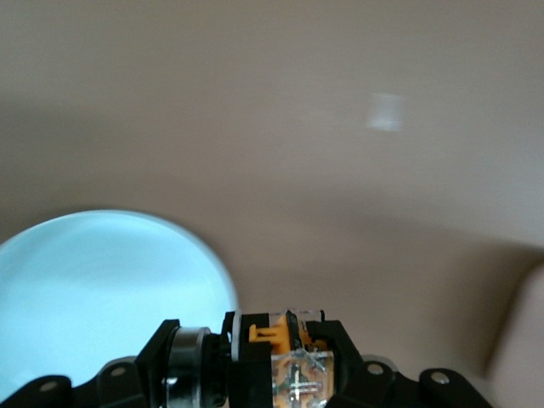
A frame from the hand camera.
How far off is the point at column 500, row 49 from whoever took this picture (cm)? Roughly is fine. 30 centimeters
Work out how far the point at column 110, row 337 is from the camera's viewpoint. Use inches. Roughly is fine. 10 inches
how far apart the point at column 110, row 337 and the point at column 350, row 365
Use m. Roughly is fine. 0.23 meters
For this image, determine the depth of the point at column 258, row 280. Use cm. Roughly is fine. 29 centimeters
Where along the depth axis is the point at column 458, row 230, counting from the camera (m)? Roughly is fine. 0.34 meters
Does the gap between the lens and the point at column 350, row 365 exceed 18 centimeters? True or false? false
